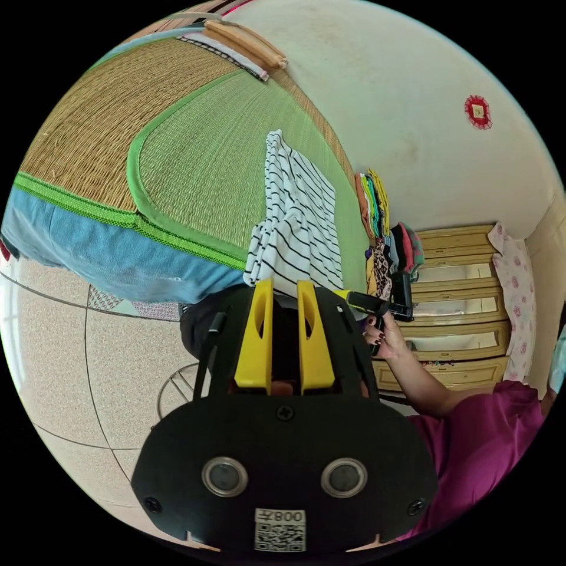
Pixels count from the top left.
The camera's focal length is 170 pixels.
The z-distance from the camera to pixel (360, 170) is 36 inches.
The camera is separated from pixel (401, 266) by 48 inches.
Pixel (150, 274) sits 6 inches from the camera.
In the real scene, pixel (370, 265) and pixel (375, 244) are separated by 12 inches, point to point.
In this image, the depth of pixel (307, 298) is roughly 4 inches.
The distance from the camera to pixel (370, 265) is 33 inches.
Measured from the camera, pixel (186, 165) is 5 inches away.
